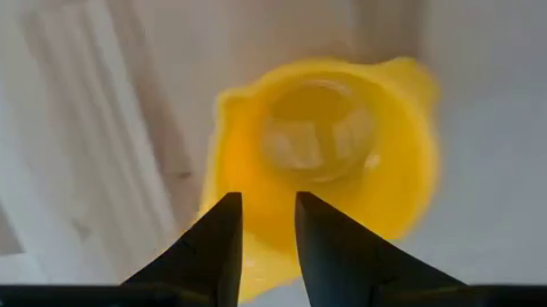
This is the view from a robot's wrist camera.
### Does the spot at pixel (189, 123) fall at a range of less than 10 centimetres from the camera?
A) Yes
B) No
B) No

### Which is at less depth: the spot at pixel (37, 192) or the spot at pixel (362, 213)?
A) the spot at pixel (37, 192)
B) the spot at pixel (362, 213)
B) the spot at pixel (362, 213)

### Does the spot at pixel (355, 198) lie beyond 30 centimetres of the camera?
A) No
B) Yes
A) No

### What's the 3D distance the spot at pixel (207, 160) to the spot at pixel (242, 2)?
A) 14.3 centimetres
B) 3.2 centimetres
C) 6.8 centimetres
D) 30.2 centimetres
C) 6.8 centimetres

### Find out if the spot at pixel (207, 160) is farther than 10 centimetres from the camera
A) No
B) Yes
B) Yes

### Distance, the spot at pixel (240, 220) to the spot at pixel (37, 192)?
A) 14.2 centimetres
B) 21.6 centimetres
A) 14.2 centimetres

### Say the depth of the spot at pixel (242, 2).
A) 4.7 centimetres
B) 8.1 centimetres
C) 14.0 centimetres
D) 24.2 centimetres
C) 14.0 centimetres

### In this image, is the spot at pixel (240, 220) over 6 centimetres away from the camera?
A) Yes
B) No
A) Yes

